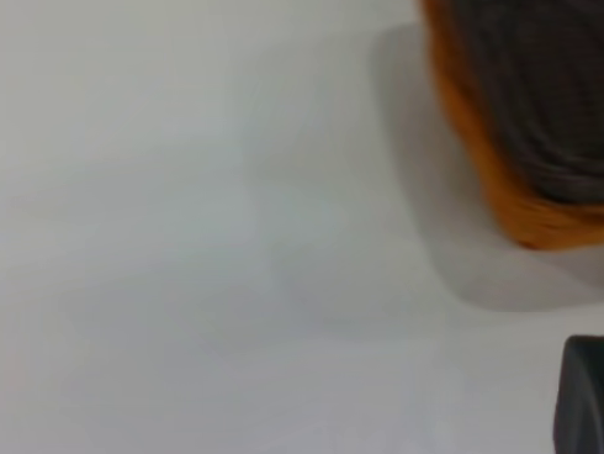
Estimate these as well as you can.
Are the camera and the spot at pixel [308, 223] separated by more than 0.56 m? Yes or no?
No.

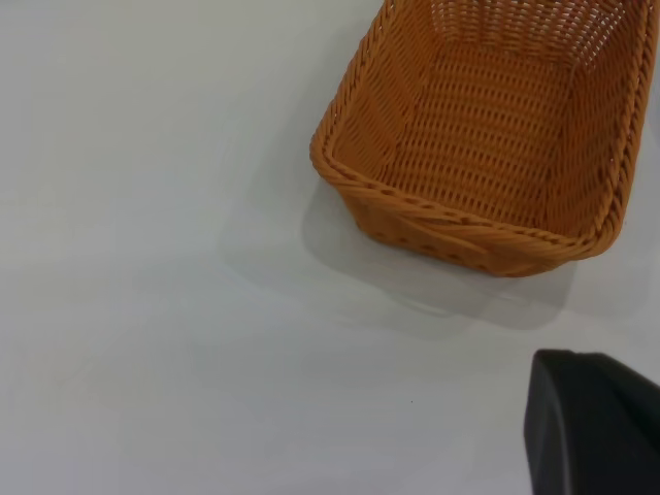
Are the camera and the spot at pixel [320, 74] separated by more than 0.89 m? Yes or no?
No.

